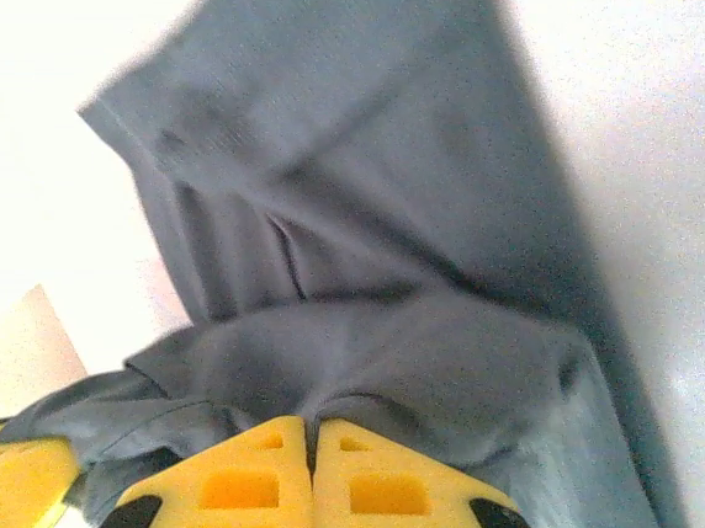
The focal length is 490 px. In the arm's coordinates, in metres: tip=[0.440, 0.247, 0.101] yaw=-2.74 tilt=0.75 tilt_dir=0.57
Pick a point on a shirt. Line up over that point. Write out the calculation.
Shirt: at (411, 356)
Going straight down, the gripper lands at: (479, 293)
Gap right in the picture ≈ -0.004 m
Gap up in the picture ≈ -0.009 m
Picture right, in the arm's axes = (cos(yaw), sin(yaw)) = (cos(-2.74), sin(-2.74)) = (-0.920, -0.391)
Picture up, in the arm's axes = (-sin(yaw), cos(yaw)) = (0.391, -0.920)
Move = gap right × picture right + gap up × picture up = -0.004 × (-0.920, -0.391) + (-0.009) × (0.391, -0.920) = (0.000, 0.010) m
Goal = tip + move = (0.440, 0.247) + (0.000, 0.010) = (0.440, 0.257) m
Distance to move = √(0.000² + 0.010²) = 0.010 m
Lined up to begin with (within 0.02 m)? 0.010 < 0.02, so yes
